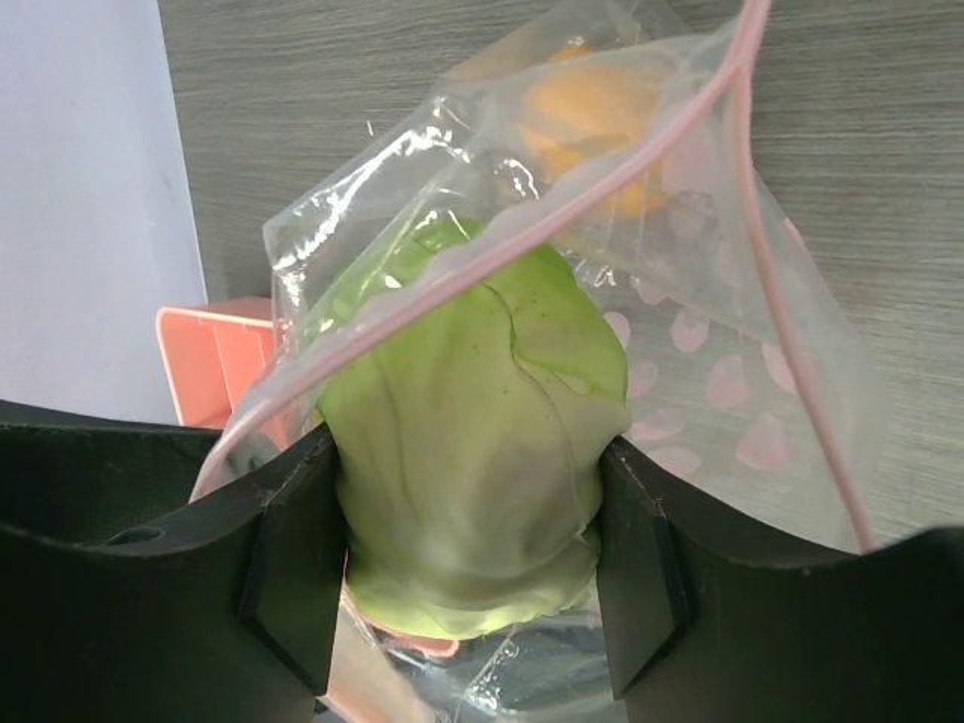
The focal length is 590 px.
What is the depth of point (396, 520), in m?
0.113
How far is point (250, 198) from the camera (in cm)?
51.0
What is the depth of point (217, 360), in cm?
53.5
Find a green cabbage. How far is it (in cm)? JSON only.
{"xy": [473, 425], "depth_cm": 11.0}
